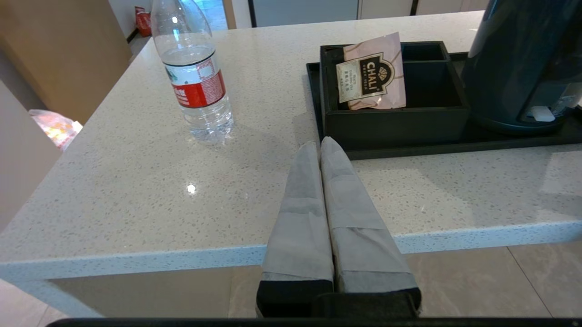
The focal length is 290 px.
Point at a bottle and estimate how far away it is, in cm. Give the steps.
Pixel: (180, 28)
Opposite edges: (167, 72), (216, 60)
Size in the image = √((216 − 167)² + (72 − 60)²) = 50 px
Physical size ≈ 5.5 cm
Depth = focal length × physical size / size in the image = 290 × 5.5 / 50 = 31.9 cm
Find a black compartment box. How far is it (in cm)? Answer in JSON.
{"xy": [427, 123], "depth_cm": 34.0}
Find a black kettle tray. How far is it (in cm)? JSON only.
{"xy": [479, 140], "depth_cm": 38.1}
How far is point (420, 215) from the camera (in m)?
0.311
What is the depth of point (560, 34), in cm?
29.0
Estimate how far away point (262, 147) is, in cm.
39.7
